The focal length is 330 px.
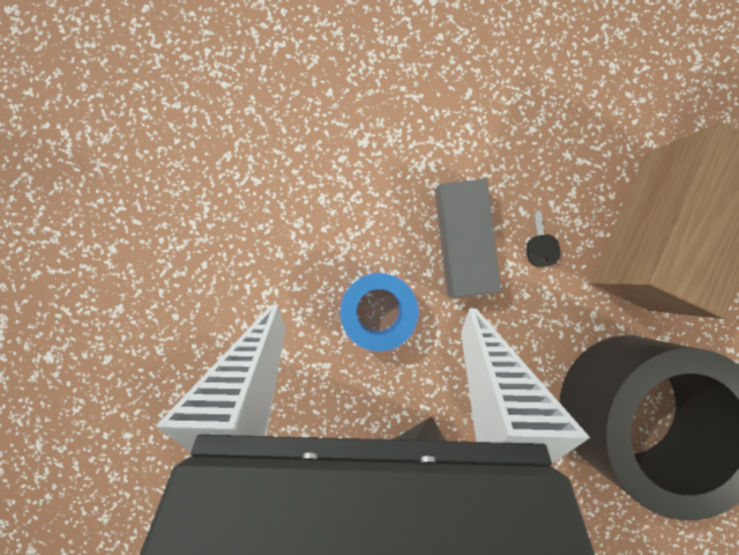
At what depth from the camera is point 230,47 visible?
0.801 ft

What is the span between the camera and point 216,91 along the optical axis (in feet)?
0.80

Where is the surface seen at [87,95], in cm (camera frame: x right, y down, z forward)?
(-20.6, -13.3, 24.0)

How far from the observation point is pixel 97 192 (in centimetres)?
24.0

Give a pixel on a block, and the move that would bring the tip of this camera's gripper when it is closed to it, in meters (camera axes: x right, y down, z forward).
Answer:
(468, 238), offset (0.068, -0.045, 0.090)

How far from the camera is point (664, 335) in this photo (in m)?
0.25

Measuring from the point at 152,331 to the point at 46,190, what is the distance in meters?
0.13

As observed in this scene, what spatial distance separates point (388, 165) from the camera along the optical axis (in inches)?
9.75

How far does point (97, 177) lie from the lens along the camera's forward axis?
240 mm

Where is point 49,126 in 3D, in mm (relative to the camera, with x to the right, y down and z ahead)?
(-233, -109, 239)

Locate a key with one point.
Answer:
[542, 245]

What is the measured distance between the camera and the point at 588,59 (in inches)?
9.96

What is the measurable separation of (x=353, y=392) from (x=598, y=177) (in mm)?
248

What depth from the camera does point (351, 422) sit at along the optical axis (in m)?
0.25

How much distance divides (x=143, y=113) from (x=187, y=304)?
14.3 centimetres

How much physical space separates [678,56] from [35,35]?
0.48 meters
